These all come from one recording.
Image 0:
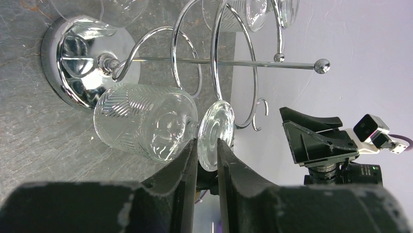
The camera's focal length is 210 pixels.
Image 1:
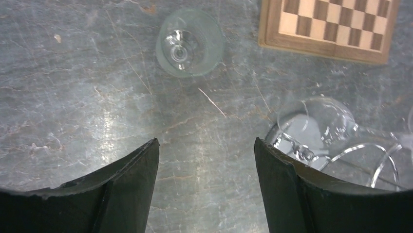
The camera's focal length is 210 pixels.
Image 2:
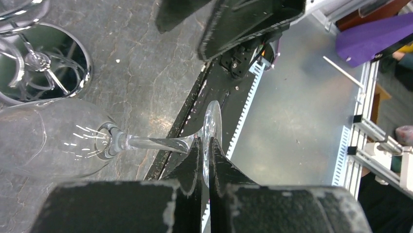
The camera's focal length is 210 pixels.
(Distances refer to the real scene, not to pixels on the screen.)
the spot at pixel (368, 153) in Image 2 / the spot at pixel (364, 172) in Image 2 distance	0.08 meters
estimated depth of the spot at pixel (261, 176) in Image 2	0.50 meters
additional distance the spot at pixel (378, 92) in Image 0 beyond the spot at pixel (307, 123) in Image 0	0.26 meters
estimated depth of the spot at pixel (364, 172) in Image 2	0.72 meters
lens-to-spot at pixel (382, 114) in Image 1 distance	0.48 meters
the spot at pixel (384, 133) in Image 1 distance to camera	0.50 meters
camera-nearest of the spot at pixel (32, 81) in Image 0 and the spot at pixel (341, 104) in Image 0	the spot at pixel (32, 81) in Image 0
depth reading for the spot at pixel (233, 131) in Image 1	0.37 meters
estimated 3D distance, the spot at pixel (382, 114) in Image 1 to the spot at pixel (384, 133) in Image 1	0.05 meters
